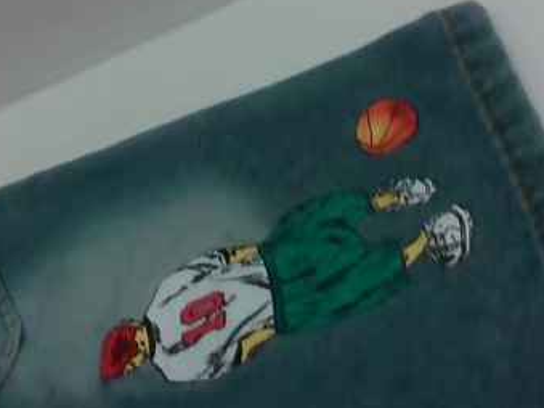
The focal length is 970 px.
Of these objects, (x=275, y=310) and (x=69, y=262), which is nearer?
(x=275, y=310)

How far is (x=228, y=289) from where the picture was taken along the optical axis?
400mm

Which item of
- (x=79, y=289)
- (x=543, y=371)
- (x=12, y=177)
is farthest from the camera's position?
(x=12, y=177)

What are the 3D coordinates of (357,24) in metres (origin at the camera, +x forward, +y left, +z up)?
(0.462, -0.041, 0.085)

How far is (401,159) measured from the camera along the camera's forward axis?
1.294ft

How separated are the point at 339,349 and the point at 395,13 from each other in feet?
0.571

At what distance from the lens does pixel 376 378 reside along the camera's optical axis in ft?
1.130

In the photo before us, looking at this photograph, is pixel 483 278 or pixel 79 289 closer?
pixel 483 278

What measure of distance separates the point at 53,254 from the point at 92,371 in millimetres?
75

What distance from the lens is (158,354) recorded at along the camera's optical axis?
0.399 m

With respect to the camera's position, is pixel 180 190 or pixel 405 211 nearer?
pixel 405 211

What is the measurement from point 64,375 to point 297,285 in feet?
0.363

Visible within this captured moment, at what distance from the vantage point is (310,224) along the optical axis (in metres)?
0.400

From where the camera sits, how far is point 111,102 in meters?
0.524

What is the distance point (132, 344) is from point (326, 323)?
0.296 ft

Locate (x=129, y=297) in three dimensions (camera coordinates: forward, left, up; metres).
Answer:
(0.425, 0.062, -0.041)

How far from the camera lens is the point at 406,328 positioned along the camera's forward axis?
0.350 meters

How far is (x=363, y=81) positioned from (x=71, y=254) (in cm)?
15.8

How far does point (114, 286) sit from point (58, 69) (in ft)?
0.553

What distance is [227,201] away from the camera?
16.93 inches

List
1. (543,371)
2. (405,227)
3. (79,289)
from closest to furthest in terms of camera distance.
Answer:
(543,371) → (405,227) → (79,289)

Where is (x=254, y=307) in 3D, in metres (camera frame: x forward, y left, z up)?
(0.388, 0.007, -0.041)

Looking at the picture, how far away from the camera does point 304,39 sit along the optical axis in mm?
476
